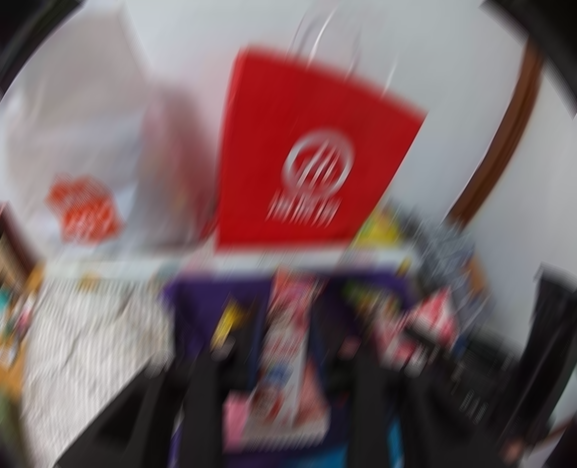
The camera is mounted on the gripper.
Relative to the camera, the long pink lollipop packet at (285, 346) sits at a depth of 9.5 centimetres.
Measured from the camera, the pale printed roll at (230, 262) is 25.4 centimetres away.
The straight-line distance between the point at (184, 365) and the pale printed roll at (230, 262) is 18.7 centimetres.
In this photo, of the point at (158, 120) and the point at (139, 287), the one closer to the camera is the point at (158, 120).
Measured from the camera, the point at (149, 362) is 6.5 centimetres away.
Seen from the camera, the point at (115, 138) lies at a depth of 13.0 centimetres.
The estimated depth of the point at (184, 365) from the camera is 7.1 centimetres.
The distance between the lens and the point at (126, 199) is 17.5 centimetres.
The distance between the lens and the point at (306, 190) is 27.1 centimetres.
